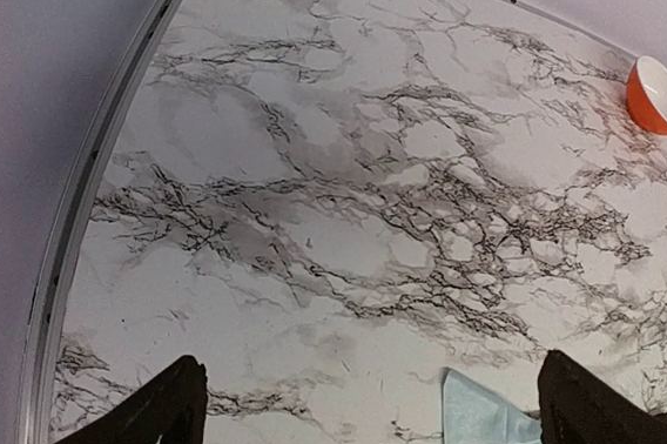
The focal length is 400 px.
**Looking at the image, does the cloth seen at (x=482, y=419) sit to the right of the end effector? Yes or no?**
Yes

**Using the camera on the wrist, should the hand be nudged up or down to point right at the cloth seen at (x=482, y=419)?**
Down

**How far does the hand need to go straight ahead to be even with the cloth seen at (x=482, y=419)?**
9.4 centimetres

